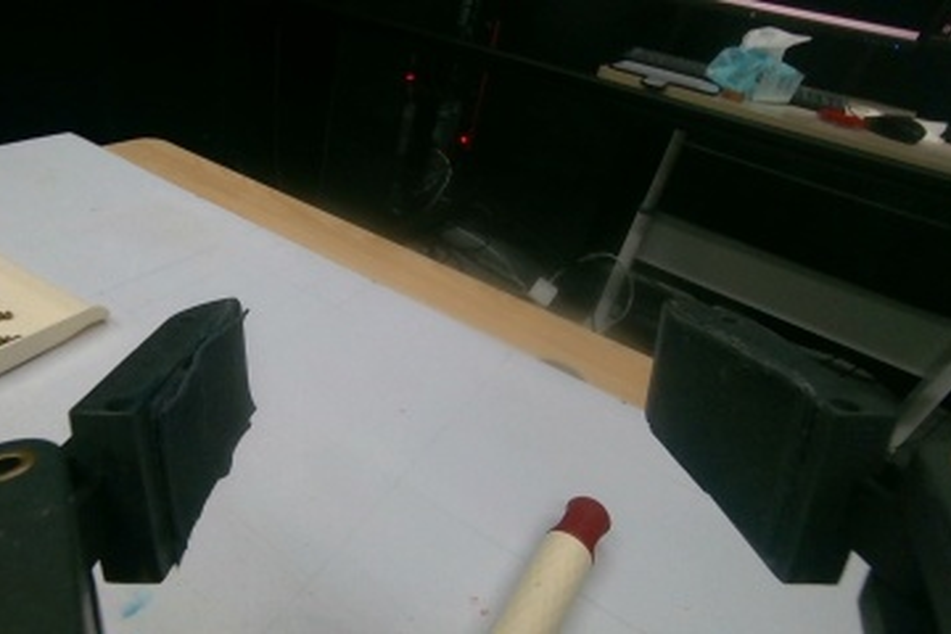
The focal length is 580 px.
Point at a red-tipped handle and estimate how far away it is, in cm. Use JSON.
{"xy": [550, 566], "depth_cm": 24.0}
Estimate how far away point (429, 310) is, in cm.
42.8
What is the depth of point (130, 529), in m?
0.068
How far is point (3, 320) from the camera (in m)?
0.344
